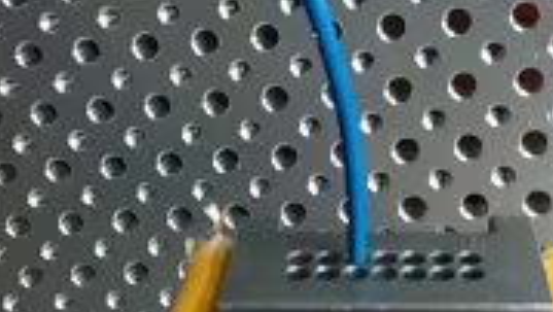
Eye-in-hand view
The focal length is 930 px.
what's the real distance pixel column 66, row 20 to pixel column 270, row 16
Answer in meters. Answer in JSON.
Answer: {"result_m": 0.067}
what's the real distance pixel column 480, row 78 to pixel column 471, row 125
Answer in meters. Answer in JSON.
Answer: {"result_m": 0.015}
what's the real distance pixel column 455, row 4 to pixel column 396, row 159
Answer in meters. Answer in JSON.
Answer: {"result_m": 0.054}
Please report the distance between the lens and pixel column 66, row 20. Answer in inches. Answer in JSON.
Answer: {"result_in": 12.1}
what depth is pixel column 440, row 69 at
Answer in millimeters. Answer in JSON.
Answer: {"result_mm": 281}
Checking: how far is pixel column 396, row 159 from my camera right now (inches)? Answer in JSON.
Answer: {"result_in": 11.6}
